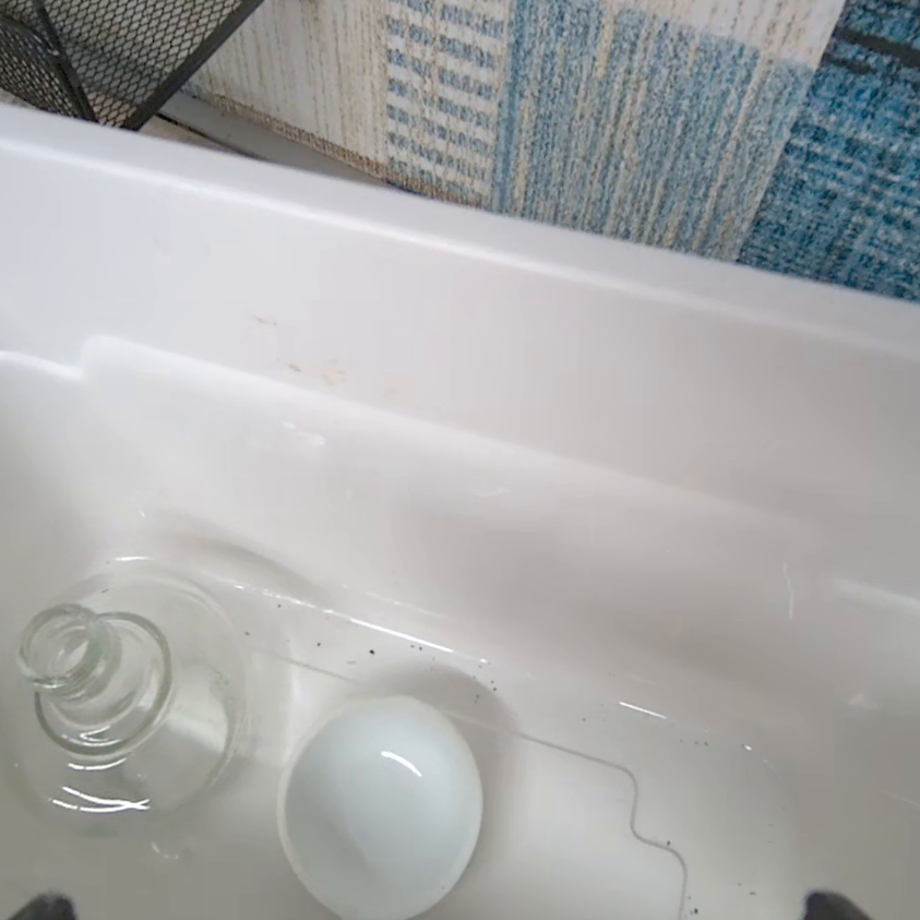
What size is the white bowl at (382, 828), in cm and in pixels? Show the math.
Physical span ≈ 6.7 cm
Opposite edges: (311, 737), (457, 883)
Span in pixels = √((457 - 311)² + (883 - 737)²) = 206 px
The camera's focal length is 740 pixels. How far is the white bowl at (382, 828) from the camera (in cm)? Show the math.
Distance = focal length · physical span / span in pixels = 740 · 6.7 / 206 = 24.1 cm
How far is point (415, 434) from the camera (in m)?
0.188
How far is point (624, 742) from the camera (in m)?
0.265
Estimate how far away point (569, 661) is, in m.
0.264
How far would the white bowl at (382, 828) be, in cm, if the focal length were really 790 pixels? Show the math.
Distance = focal length · physical span / span in pixels = 790 · 6.7 / 206 = 25.7 cm
